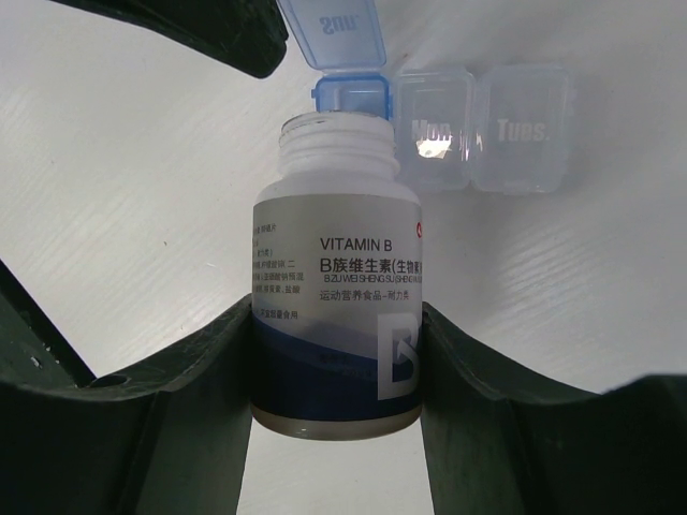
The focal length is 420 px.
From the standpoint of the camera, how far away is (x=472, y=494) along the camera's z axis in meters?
0.075

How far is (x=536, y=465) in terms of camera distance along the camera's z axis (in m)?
0.055

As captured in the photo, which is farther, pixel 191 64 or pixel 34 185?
pixel 34 185

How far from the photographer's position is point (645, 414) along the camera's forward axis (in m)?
0.035

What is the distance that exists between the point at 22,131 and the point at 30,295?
10.3 centimetres

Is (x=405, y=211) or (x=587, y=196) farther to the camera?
(x=587, y=196)

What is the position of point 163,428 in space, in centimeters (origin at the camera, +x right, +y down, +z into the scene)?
(-3.0, 2.9, 7.0)

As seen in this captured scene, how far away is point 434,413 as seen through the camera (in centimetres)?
10.7

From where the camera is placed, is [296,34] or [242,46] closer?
[242,46]

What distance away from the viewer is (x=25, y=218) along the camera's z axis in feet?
0.787

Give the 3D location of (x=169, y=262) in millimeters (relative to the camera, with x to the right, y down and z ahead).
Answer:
(-92, 3, 220)

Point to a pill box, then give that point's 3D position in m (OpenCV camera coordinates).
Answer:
[478,134], at (0.044, -0.041, 0.139)

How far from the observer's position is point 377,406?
10.2cm

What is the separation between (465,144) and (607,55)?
0.187ft

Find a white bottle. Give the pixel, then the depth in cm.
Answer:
(338,269), 10.2 cm

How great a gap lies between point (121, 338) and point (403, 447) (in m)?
0.172

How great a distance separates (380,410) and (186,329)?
16.0cm

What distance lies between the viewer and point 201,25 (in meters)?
0.092

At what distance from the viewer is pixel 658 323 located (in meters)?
0.162
